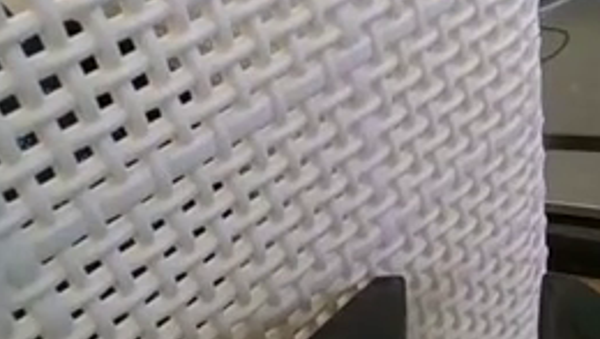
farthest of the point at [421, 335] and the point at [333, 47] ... The point at [421, 335]
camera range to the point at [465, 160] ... 11.8 centimetres
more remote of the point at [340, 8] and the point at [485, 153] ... The point at [485, 153]
